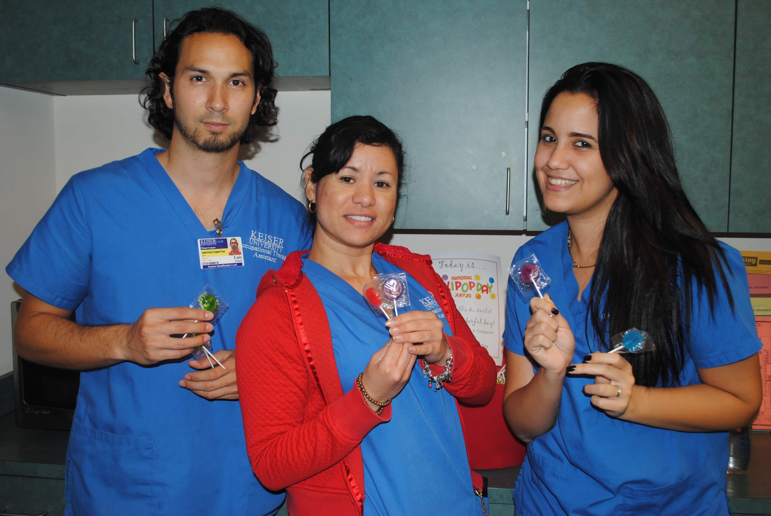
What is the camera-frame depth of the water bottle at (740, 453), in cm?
170.5
